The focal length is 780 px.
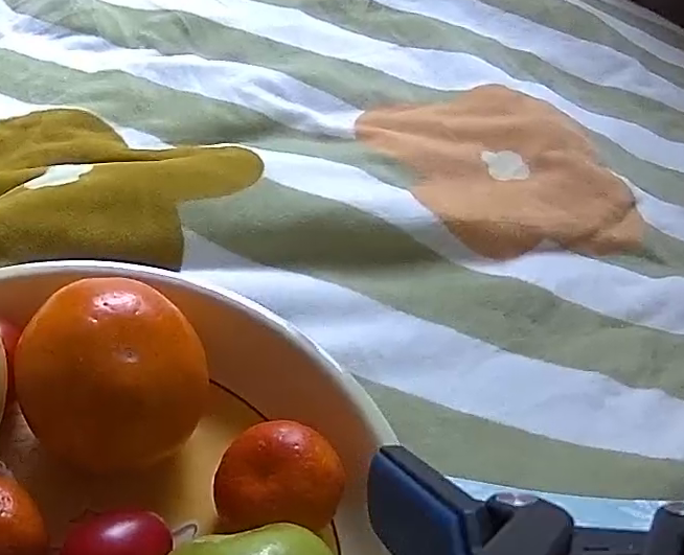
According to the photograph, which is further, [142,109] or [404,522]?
[142,109]

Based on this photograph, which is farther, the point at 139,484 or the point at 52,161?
the point at 52,161

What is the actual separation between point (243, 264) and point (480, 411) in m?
0.201

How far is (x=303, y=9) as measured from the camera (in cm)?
85.7

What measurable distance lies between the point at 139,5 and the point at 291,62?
186 millimetres

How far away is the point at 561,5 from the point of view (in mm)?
1015

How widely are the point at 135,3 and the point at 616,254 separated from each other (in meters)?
0.562

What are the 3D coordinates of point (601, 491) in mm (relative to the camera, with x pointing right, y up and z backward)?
(183, -142, -501)

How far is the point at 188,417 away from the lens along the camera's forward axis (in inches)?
8.96

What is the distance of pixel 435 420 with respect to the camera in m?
0.522

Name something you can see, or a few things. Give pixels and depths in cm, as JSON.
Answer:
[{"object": "orange", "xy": [110, 373], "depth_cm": 21.1}, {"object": "bowl", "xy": [323, 369], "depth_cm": 25.2}]

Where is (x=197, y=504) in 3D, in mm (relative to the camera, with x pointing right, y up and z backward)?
(-44, -72, -238)

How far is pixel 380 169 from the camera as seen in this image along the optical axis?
67.8 cm

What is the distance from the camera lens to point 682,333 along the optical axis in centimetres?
62.5

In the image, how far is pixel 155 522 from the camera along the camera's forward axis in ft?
0.681

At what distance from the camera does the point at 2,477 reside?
202mm

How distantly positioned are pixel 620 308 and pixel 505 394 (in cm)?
15.6

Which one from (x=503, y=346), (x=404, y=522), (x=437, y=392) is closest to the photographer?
(x=404, y=522)
